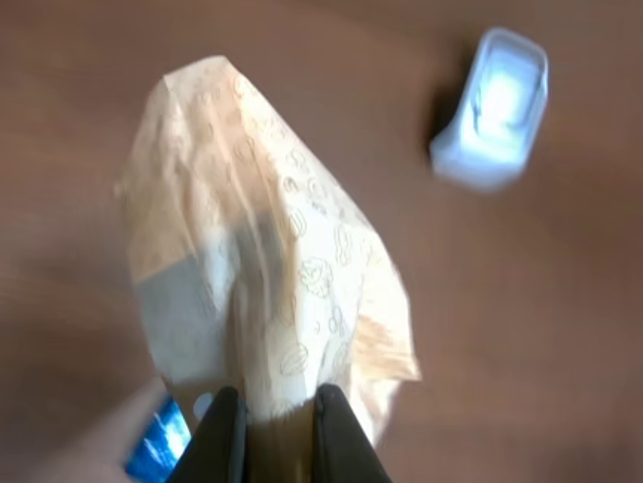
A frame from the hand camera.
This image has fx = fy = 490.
How much farther from the viewer is the spot at (x=590, y=345) than the spot at (x=215, y=352) in inches?
19.7
What's the z-distance of the spot at (x=608, y=143) from the camera in inches?
26.8
How much farther from the camera is the spot at (x=368, y=117) than the spot at (x=81, y=152) in inches?
5.1
Does the spot at (x=526, y=318) lie beyond 11 inches of the camera?
yes
Say the depth of the spot at (x=491, y=380). (Unit: inches)
21.2
